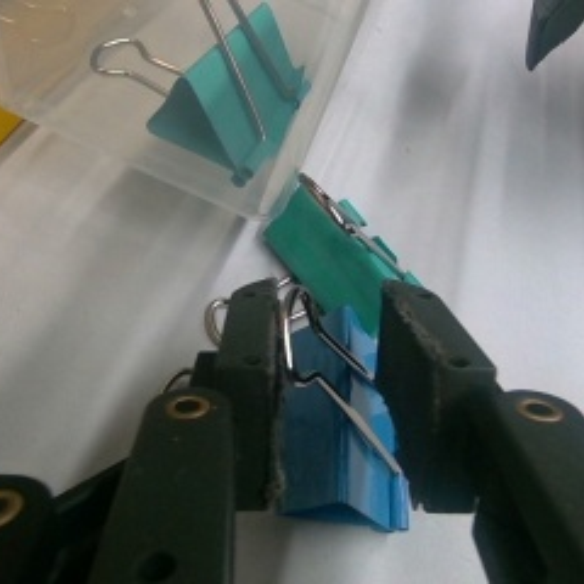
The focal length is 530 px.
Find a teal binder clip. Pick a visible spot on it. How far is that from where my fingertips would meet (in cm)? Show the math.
Where the fingertips would meet: pixel (332, 322), depth ≈ 11.2 cm
Teal binder clip: pixel (339, 261), depth ≈ 13.1 cm
Forward = object depth - fingertip depth = 13.1 - 11.2 = 1.9 cm
Right of the fingertips ≈ 0.3 cm
Down from the fingertips ≈ -1.4 cm
Distance = √(forward² + right² + down²) = √(1.9² + 0.3² + (-1.4)²) = 2.4 cm
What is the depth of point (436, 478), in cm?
7.4
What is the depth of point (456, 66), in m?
0.22
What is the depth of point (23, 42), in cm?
10.4
